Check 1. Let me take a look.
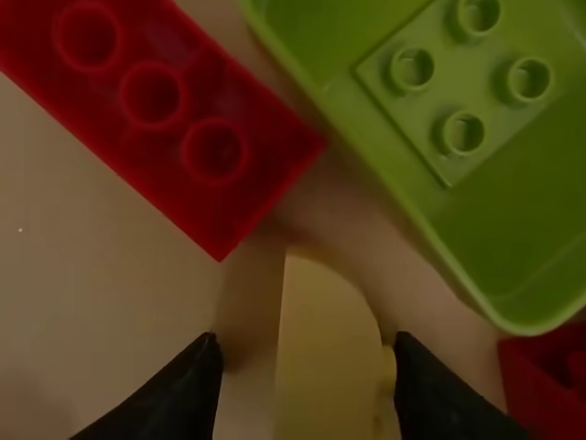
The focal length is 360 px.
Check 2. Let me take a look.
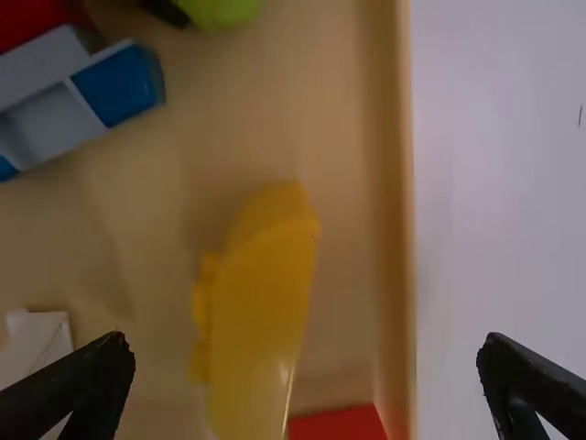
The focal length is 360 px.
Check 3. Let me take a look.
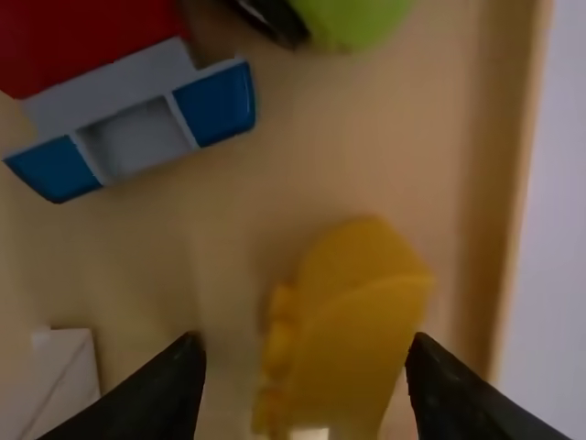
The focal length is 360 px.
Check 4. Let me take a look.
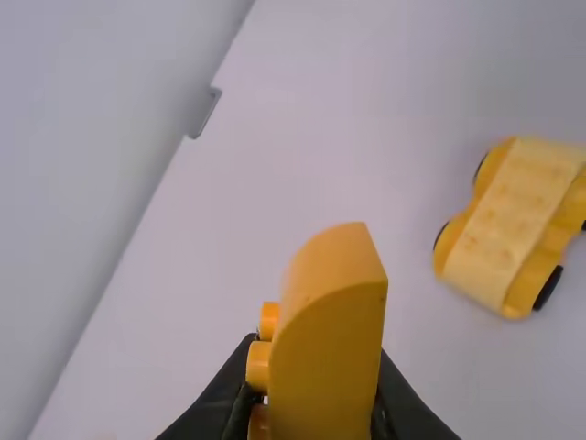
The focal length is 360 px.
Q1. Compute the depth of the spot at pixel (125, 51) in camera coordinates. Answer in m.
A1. approximately 0.386 m

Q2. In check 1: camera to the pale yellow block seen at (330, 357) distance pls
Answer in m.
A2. approximately 0.079 m

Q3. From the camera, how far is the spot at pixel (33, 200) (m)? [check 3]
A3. approximately 0.085 m

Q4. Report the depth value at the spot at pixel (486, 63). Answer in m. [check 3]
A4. approximately 0.078 m

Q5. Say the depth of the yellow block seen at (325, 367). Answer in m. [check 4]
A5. approximately 0.065 m

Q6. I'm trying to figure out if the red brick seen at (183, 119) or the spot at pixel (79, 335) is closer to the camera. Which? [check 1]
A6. the red brick seen at (183, 119)

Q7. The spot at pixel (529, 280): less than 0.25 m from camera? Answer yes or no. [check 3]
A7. yes

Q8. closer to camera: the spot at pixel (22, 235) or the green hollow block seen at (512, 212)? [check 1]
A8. the green hollow block seen at (512, 212)

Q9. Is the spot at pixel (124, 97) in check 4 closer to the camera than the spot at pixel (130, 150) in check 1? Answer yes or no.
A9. no

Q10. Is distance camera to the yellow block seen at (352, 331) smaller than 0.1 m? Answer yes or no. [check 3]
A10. yes

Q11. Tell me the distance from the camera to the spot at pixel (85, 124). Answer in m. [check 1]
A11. approximately 0.071 m

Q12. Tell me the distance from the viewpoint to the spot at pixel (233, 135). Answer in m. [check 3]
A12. approximately 0.070 m

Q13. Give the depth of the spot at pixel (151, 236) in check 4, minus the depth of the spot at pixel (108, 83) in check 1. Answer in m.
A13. 0.349 m

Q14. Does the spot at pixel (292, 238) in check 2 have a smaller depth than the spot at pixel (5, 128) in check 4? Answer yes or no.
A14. yes

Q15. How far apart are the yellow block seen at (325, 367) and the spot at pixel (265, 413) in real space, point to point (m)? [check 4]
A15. approximately 0.018 m

